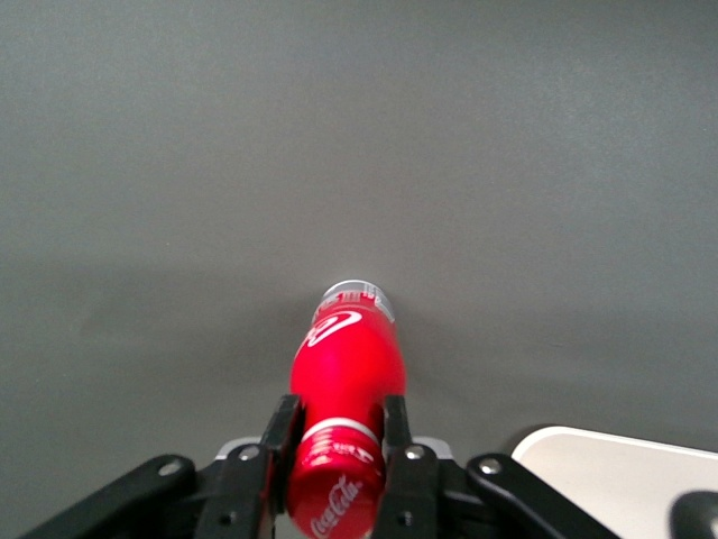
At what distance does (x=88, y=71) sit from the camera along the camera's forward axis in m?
0.270

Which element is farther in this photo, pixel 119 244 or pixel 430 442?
pixel 119 244

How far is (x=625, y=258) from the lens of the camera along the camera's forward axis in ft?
0.952

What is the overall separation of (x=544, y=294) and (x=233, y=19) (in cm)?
26.8

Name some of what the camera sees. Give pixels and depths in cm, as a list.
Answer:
- coke bottle (342, 370): 15.5 cm
- tray (628, 472): 29.8 cm

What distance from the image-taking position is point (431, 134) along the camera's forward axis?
27.8 centimetres

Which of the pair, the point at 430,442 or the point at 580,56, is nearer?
the point at 430,442

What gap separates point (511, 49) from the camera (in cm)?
26.9

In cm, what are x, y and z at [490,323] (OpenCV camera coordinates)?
(8.7, 3.7, 29.7)

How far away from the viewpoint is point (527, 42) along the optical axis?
10.57 inches

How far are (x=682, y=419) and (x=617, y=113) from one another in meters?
0.218

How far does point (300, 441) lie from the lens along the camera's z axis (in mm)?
130

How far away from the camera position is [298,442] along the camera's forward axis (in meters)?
0.130

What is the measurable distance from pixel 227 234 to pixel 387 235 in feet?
0.349

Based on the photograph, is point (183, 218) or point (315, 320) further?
point (183, 218)

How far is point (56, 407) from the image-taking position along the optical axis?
305mm

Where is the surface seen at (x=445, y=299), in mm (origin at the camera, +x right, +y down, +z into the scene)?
(56, 20, 295)

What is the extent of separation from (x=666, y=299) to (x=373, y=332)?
0.233 metres
